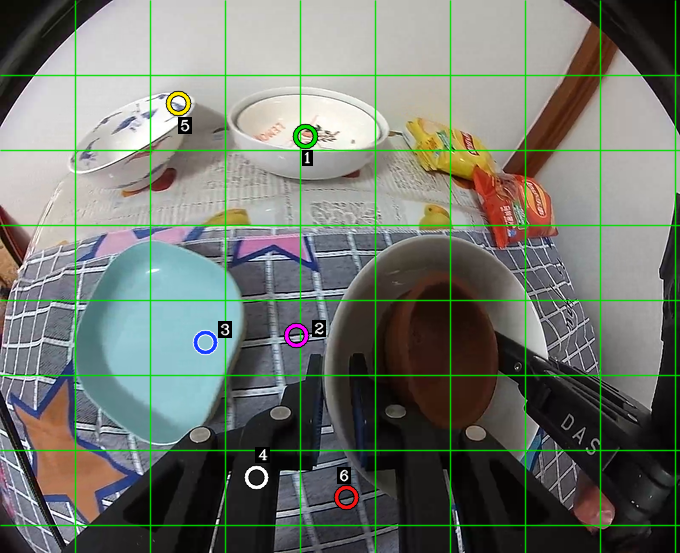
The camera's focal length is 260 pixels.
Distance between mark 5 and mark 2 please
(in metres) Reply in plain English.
The distance from mark 5 to mark 2 is 0.345 metres.

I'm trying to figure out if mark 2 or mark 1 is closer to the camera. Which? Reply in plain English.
Of mark 2 and mark 1, the camera is closer to mark 2.

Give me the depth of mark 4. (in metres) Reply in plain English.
The depth of mark 4 is 0.050 metres.

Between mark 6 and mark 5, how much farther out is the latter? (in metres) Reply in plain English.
The range offset of mark 5 beyond mark 6 is 0.073 metres.

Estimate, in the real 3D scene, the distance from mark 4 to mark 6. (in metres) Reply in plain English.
Between mark 4 and mark 6, the distance is 0.160 metres.

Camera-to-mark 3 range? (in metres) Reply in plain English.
By my estimate, mark 3 is 0.180 metres from the camera.

